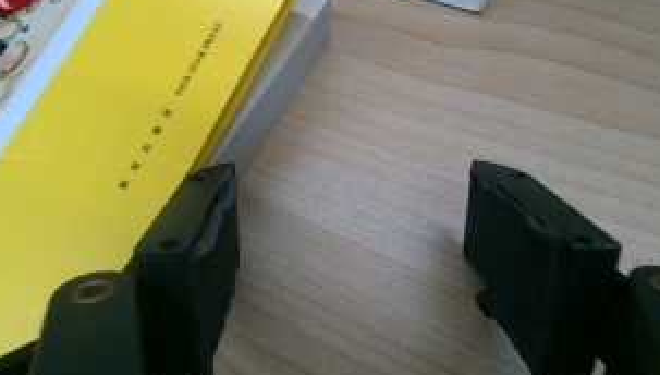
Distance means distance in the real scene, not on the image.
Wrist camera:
(1) distance from the spot at (632, 131) to the spot at (103, 158)?
Solution: 0.132 metres.
(2) Could you figure out which of the spot at (190, 258) and the spot at (471, 328) is farther away?
Solution: The spot at (471, 328).
(3) How far back from the lens is the spot at (390, 299)?
Solution: 0.105 metres.
(4) Estimate the distance from the camera to the spot at (632, 131).
Solution: 0.128 metres.
(5) what is distance between the spot at (471, 328) and the spot at (390, 299)
Solution: 0.018 metres.
